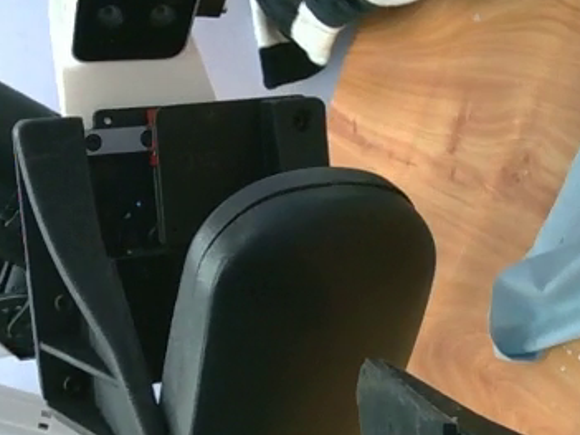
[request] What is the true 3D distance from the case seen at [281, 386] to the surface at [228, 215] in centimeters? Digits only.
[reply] 4.2
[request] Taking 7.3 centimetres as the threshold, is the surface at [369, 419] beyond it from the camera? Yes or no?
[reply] yes
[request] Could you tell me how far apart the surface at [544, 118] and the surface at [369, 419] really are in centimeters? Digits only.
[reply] 29.3
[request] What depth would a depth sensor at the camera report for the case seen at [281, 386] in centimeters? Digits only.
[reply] 16.4
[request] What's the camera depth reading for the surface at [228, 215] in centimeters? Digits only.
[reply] 15.3
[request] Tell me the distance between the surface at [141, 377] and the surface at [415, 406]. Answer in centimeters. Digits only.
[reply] 9.7
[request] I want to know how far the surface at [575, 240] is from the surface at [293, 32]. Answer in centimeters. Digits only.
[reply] 49.3
